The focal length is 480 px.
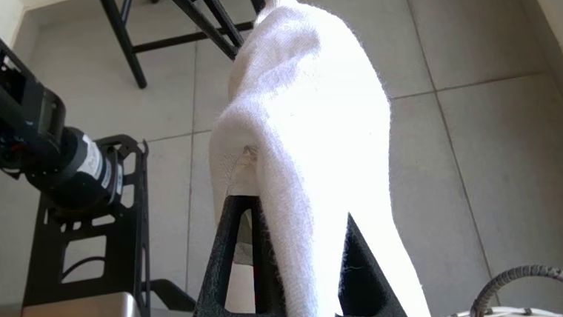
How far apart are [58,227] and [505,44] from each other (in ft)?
3.637

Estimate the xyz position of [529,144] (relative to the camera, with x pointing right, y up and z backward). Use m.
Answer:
(0.524, 0.027, -1.069)

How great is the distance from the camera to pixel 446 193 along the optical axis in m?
1.044

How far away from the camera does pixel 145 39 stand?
1511mm

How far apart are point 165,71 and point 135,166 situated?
0.870 m

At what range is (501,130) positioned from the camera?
1.103 meters

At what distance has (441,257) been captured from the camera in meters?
0.968

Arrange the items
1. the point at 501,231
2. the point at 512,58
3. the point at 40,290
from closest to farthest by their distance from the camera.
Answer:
the point at 40,290
the point at 501,231
the point at 512,58

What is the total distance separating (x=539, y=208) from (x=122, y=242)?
81.9 centimetres

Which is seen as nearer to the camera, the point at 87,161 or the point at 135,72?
the point at 87,161

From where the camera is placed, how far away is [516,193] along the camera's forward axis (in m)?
1.014

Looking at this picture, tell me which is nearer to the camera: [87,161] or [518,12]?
[87,161]

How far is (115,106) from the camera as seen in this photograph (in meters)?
1.399

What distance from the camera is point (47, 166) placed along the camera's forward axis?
510 mm

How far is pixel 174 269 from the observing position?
1.064m

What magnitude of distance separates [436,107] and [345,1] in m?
0.471

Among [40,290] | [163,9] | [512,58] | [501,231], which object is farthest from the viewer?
[163,9]

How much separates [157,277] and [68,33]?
103.5 centimetres

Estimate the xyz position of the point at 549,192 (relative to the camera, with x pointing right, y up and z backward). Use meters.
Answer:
(0.533, -0.069, -1.003)

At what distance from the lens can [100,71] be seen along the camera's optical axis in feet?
4.931

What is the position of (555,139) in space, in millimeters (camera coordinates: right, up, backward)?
(575, 38, -1066)

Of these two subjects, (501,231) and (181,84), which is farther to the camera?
(181,84)

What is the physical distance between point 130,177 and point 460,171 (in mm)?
735
